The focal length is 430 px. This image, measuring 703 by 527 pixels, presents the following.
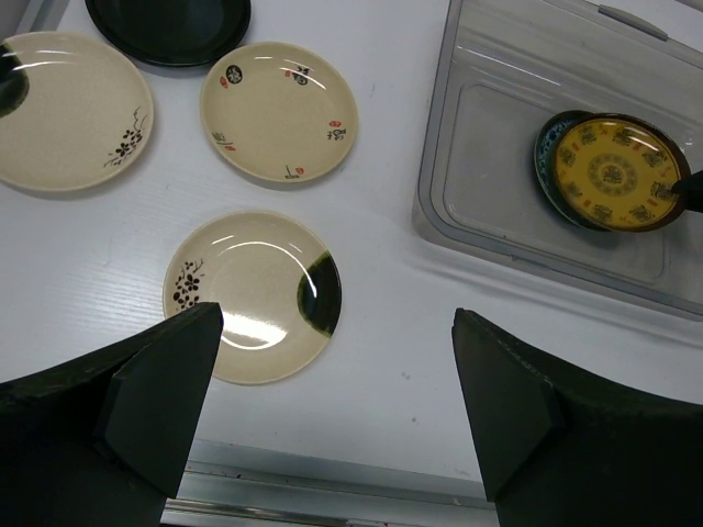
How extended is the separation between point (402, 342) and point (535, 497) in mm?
331

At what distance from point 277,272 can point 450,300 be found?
17.4 centimetres

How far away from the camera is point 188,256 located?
37.4 cm

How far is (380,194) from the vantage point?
17.32 inches

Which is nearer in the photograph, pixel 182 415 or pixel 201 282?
pixel 182 415

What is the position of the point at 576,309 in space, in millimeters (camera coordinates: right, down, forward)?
(245, 45, 468)

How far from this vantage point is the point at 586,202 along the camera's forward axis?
0.472 meters

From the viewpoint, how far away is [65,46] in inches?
15.12

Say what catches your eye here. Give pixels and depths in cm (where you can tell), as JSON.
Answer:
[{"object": "yellow-brown plate", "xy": [610, 170], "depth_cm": 48.8}, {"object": "teal-patterned plate", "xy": [546, 165], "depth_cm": 47.6}, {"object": "black plate", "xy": [165, 18], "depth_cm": 41.9}, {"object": "clear plastic bin", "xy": [483, 132]}]

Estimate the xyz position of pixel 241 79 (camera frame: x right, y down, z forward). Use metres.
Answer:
(-0.110, -0.187, 0.426)

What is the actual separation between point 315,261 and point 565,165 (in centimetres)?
30.6

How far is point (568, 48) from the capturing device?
54.9 centimetres

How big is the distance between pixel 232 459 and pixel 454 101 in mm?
431

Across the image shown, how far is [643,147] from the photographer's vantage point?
48.9cm

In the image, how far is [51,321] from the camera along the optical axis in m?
0.345

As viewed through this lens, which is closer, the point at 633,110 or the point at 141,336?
the point at 141,336

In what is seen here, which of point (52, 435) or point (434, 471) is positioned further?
point (434, 471)

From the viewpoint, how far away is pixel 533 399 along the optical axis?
0.083m
